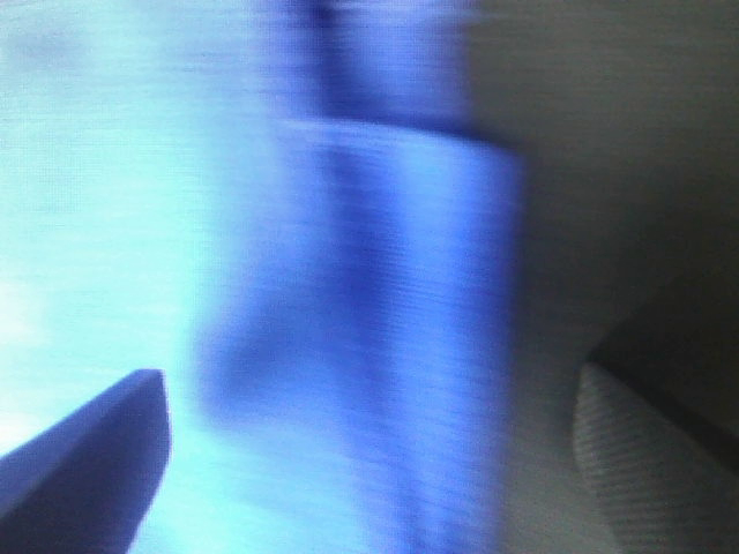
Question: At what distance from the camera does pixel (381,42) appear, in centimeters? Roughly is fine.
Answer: 10 centimeters

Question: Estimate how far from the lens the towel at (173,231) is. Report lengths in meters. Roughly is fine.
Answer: 0.12 meters

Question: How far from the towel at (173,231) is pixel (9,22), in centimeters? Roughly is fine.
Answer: 6 centimeters

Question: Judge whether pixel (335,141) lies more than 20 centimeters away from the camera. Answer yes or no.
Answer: no

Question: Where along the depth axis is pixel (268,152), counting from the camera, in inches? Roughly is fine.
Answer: 4 inches

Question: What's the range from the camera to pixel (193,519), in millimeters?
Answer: 146 millimeters

